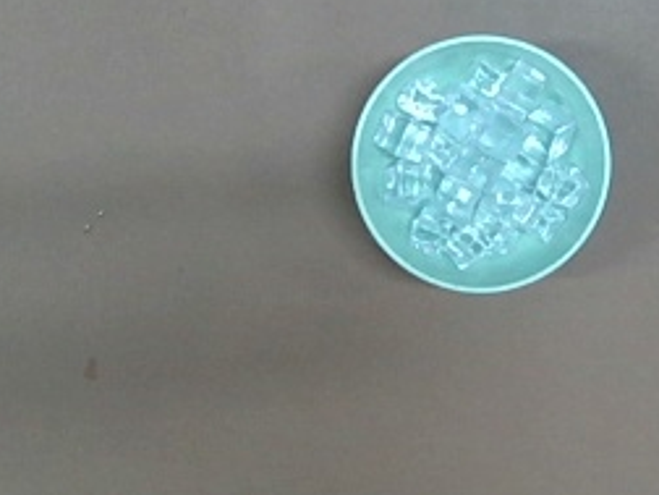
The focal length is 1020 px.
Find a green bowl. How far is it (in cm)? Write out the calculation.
Location: (445, 61)
Edges: (390, 72), (571, 254)
Size in pixels = sqrt((571 - 390)^2 + (254 - 72)^2) = 257 px
Actual size: about 13.5 cm
Distance = focal length * actual size / size in pixels = 1020 * 13.5 / 257 = 53.6 cm
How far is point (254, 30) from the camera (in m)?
0.565
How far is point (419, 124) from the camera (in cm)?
54.6
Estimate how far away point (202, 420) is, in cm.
60.4
